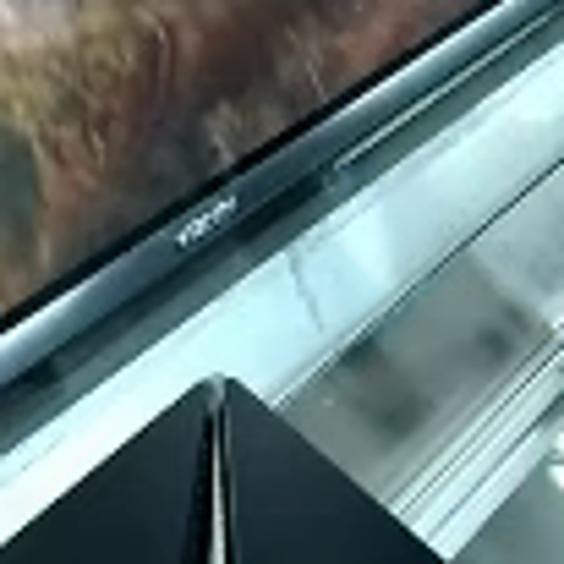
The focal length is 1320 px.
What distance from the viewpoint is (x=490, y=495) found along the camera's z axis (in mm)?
459

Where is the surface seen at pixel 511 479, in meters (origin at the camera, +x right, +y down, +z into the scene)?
(0.080, 0.069, 0.468)

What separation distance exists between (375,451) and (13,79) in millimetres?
172

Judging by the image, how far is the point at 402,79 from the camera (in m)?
0.485

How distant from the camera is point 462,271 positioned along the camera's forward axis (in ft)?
1.574

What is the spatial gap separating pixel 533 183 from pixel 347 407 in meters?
0.133

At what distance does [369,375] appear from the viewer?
1.456ft

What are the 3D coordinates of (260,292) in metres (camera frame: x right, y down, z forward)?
(-0.007, 0.003, 0.415)

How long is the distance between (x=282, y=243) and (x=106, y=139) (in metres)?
0.071

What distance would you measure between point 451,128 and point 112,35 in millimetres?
146

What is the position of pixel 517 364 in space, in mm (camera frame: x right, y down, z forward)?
(87, 30, 492)

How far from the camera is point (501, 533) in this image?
0.479m

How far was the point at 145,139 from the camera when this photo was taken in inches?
15.76

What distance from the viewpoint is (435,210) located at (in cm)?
47.3

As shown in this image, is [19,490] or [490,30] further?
[490,30]

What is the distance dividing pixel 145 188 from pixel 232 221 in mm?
34

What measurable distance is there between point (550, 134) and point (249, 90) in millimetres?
148

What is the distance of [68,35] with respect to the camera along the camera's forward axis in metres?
0.384

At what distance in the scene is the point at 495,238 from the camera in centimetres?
49.4

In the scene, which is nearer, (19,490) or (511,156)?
(19,490)
